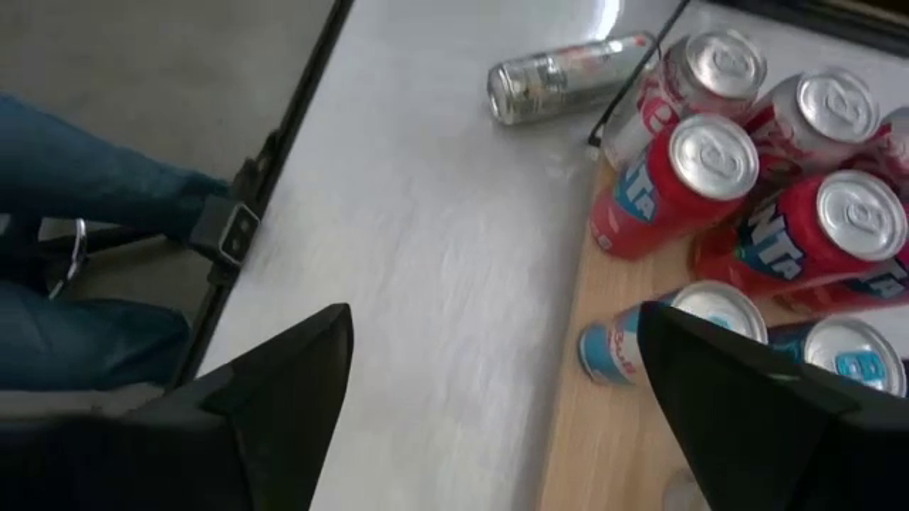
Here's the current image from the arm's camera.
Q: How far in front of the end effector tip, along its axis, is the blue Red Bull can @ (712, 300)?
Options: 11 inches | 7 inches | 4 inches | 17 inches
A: 4 inches
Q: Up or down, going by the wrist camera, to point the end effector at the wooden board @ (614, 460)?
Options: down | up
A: down
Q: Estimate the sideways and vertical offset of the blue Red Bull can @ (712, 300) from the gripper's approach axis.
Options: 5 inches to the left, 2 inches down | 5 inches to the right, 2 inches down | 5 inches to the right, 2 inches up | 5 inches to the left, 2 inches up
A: 5 inches to the right, 2 inches down
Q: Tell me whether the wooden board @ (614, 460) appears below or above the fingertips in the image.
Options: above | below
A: below
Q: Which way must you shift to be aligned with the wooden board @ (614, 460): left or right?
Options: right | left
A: right
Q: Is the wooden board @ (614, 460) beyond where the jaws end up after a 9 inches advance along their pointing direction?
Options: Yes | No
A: No
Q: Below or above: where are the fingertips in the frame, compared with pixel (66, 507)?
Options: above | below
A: above
